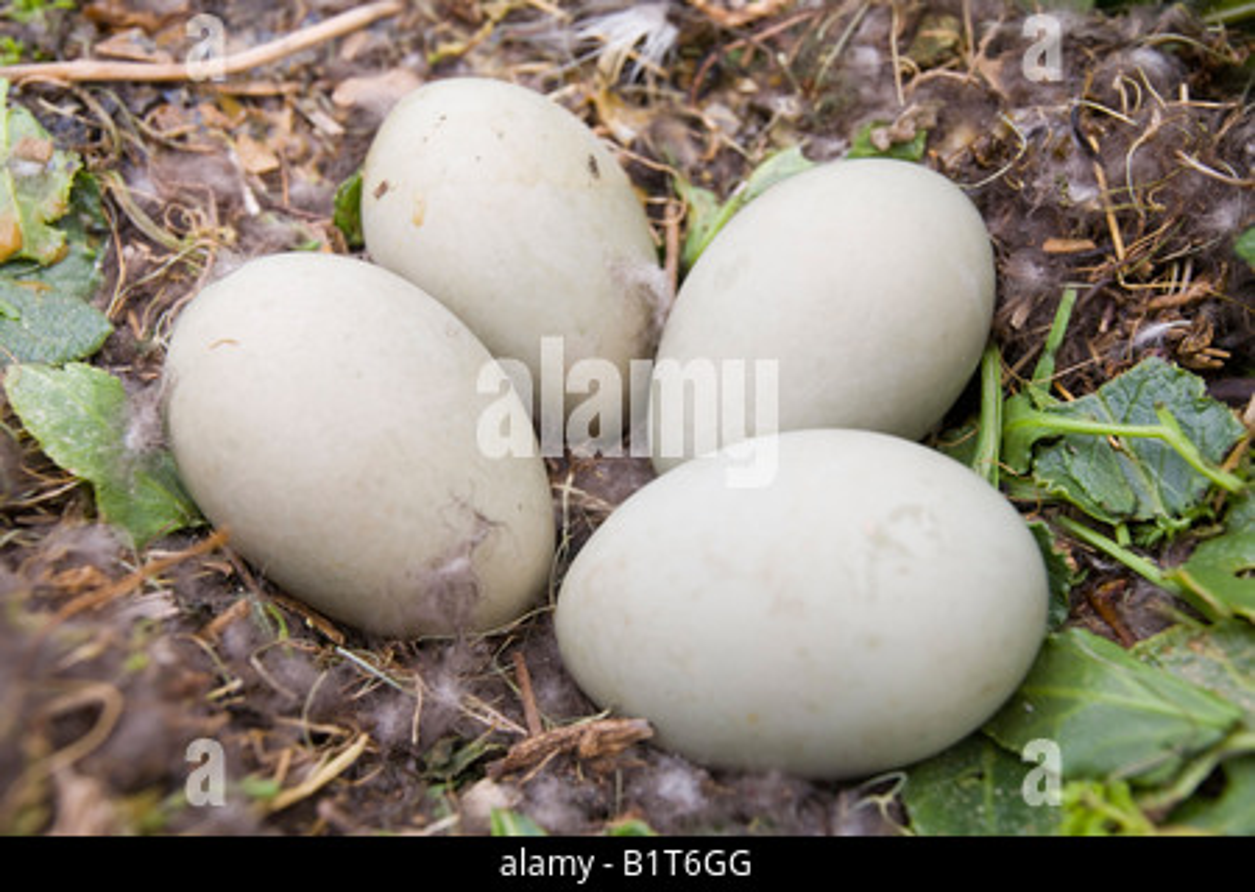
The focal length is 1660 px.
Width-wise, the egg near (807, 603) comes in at 4 centimeters.
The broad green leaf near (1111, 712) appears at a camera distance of 20 centimeters.
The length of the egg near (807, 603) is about 6 centimeters.
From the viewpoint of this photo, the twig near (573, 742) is 21 centimeters away.
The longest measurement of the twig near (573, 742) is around 2 centimeters.
